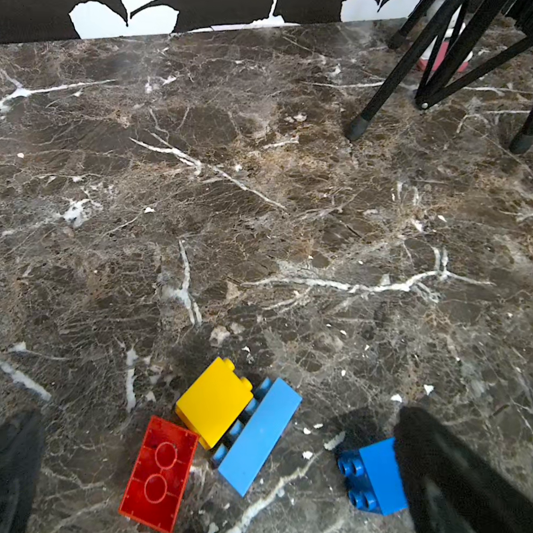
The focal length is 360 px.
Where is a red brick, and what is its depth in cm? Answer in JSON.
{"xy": [157, 472], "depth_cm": 21.3}
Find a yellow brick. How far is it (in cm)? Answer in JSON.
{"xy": [214, 400], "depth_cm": 22.5}
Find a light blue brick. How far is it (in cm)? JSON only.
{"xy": [259, 429], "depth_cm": 22.0}
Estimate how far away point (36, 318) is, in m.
0.271
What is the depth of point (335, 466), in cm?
24.2
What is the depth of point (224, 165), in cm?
36.9
